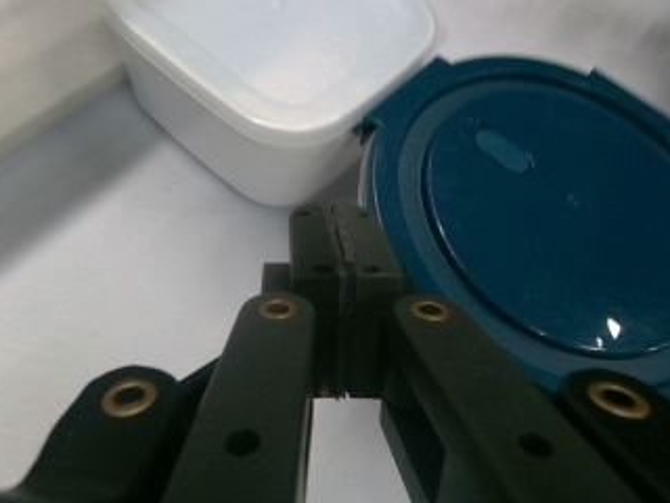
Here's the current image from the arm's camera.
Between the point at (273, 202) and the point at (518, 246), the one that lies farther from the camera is the point at (273, 202).
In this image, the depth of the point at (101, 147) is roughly two hundred seventeen millimetres.
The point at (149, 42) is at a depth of one hundred sixty-nine millimetres.
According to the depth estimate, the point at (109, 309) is one hundred eighty-four millimetres from the camera.
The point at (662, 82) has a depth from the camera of three hundred thirty-two millimetres.
